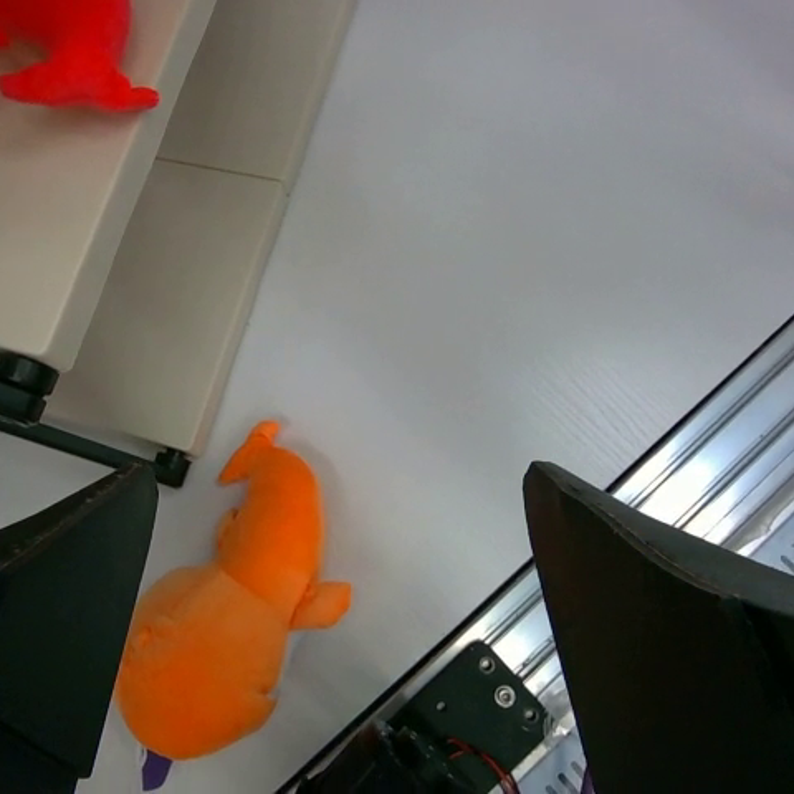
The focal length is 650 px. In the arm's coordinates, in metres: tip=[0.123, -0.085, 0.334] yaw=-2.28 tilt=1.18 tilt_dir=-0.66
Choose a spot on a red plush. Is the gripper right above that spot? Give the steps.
Red plush: at (83, 33)
Going straight down, the gripper lands at: (393, 561)
Offset right in the image ≈ -0.118 m
Offset up in the image ≈ 0.206 m
Image right, in the arm's axes = (cos(yaw), sin(yaw)) = (cos(-2.28), sin(-2.28)) = (-0.651, -0.759)
Image up, in the arm's axes = (-sin(yaw), cos(yaw)) = (0.759, -0.651)
Move = offset right · image right + offset up · image up = -0.118 · (-0.651, -0.759) + 0.206 · (0.759, -0.651) = (0.233, -0.045) m
Goal = tip + move = (0.123, -0.085) + (0.233, -0.045) = (0.356, -0.130) m
Distance to move = √(0.233² + (-0.045)²) = 0.237 m
Lined up (within 0.02 m)? 0.237 ≥ 0.02, so no
